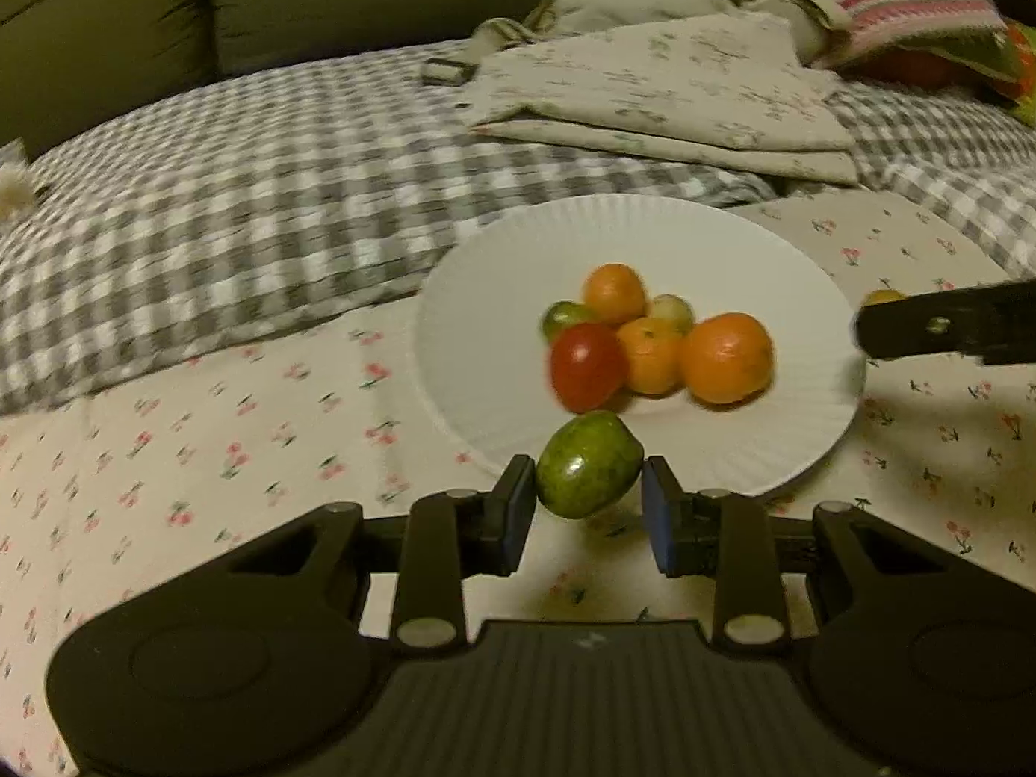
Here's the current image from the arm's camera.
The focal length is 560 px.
<question>Estimate the camera's range to the cherry-print cloth.
A) 10.1 centimetres
B) 22.2 centimetres</question>
<answer>B) 22.2 centimetres</answer>
<question>Confirm or deny: the green fruit at [590, 461] is wider than 6.6 centimetres.
A) No
B) Yes</question>
<answer>A) No</answer>
<question>Find which of the plate and the green fruit at [590, 461] lies farther from the camera.
A) the plate
B) the green fruit</question>
<answer>A) the plate</answer>
